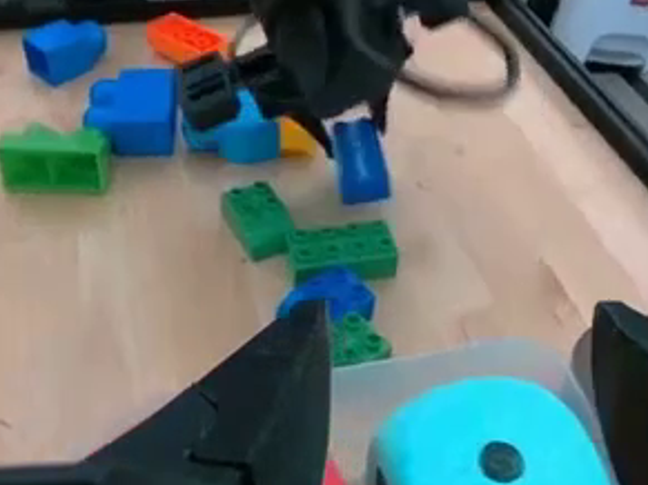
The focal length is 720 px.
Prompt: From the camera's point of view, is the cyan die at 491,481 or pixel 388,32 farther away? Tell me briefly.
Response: The more distant is pixel 388,32.

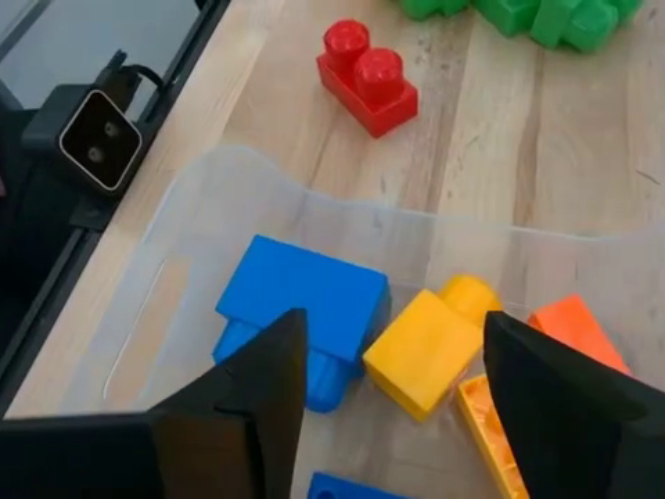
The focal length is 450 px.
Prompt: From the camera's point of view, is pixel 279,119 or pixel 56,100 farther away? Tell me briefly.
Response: The more distant is pixel 279,119.

